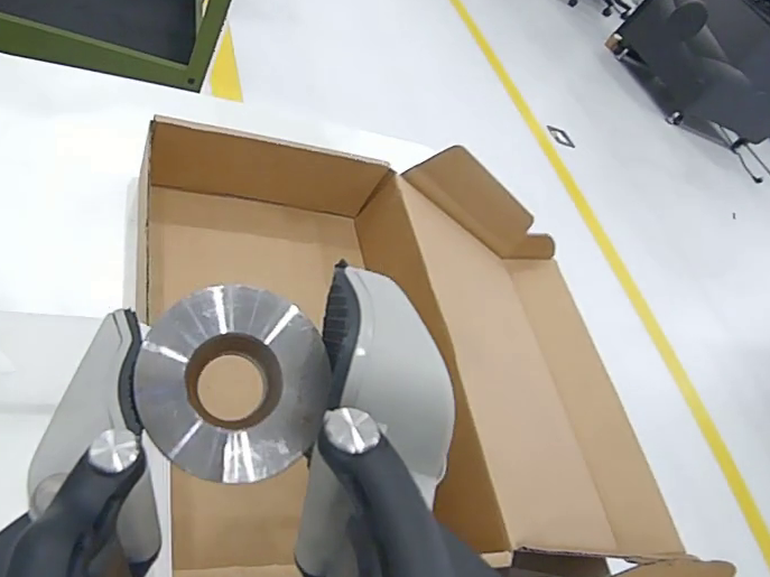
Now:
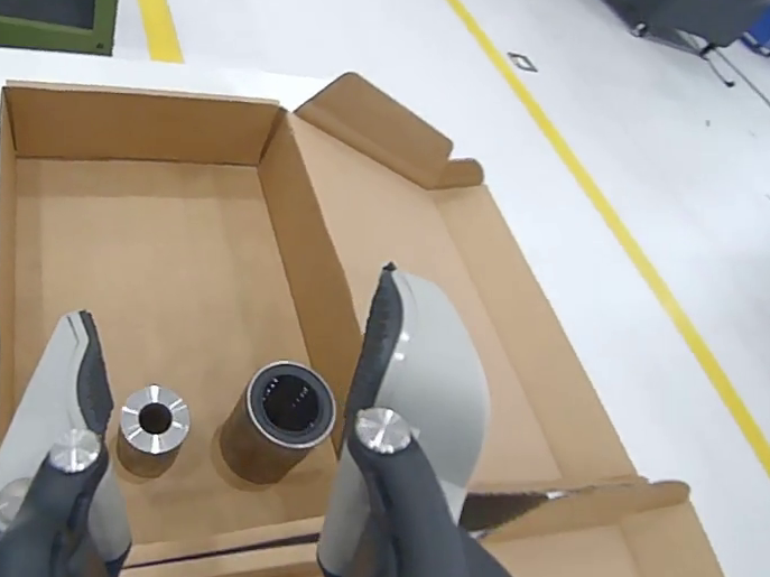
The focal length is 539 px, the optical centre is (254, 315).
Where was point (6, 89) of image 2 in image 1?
[153, 122]
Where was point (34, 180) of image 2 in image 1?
[160, 208]
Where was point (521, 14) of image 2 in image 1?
[563, 89]
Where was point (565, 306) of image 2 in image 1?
hidden
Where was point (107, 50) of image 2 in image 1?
[196, 86]
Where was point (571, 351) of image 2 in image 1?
[629, 428]
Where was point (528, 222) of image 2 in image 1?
hidden
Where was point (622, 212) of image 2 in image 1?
[646, 292]
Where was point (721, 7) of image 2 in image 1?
[756, 105]
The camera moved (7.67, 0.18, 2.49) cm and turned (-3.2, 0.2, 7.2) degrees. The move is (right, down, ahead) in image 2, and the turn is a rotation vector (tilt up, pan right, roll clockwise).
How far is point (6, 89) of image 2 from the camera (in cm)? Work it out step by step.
In image 1: (153, 122)
Lens distortion: small
Without the rotation = (153, 122) rotated by (3.2, -0.2, -7.2) degrees = (123, 102)
Shift in x = 123 - 6 = 117 px
Pixels from centre = 123 - 254 = -131 px
Depth = (focal length * move right - pixels from centre * move ahead) / shift = (539 * 7.67 - (-131) * 2.49) / 117 = (4134.13 - (-326.19)) / 117 = 4460.32 / 117 = 38.1 cm
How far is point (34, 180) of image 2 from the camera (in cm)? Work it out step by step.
In image 1: (160, 208)
Lens distortion: small
Without the rotation = (160, 208) rotated by (3.2, -0.2, -7.2) degrees = (142, 189)
Shift in x = 142 - 34 = 108 px
Pixels from centre = 142 - 254 = -112 px
Depth = (focal length * move right - pixels from centre * move ahead) / shift = (539 * 7.67 - (-112) * 2.49) / 108 = (4134.13 - (-278.88)) / 108 = 4413.01 / 108 = 40.9 cm
